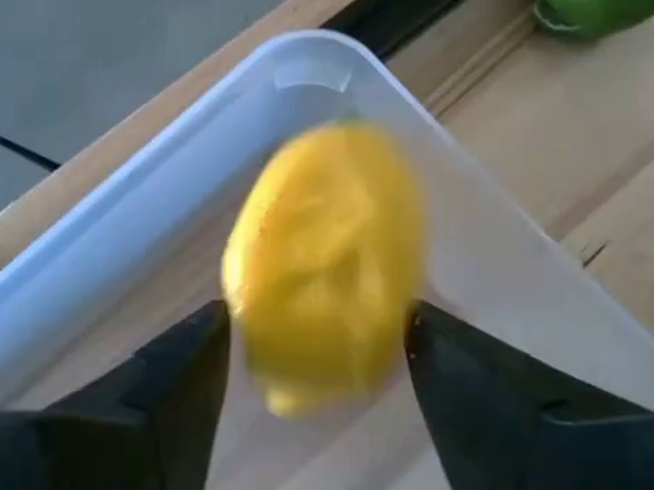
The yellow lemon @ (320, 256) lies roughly 0.7 inches from the fingertips.
